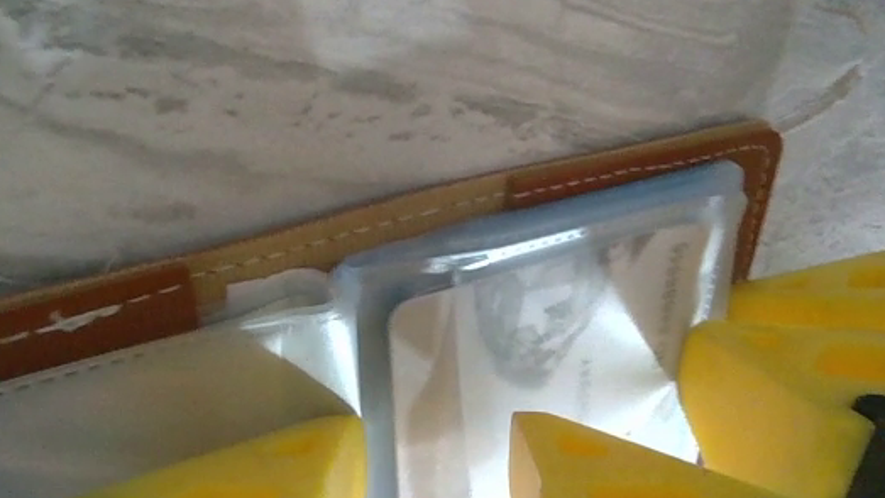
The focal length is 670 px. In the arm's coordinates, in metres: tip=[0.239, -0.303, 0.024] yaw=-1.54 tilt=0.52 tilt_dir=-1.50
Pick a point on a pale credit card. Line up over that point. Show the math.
Pale credit card: at (550, 317)
Where the gripper would land: (424, 439)
Gap right in the picture ≈ 0.021 m
Gap up in the picture ≈ 0.014 m
Picture right, in the arm's axes = (cos(yaw), sin(yaw)) = (cos(-1.54), sin(-1.54)) = (0.031, -1.000)
Picture up, in the arm's axes = (-sin(yaw), cos(yaw)) = (1.000, 0.031)
Move = gap right × picture right + gap up × picture up = 0.021 × (0.031, -1.000) + 0.014 × (1.000, 0.031) = (0.015, -0.021) m
Goal = tip + move = (0.239, -0.303) + (0.015, -0.021) = (0.254, -0.324) m
Distance to move = √(0.015² + (-0.021)²) = 0.026 m
Lined up to begin with (within 0.02 m)? 0.026 ≥ 0.02, so no
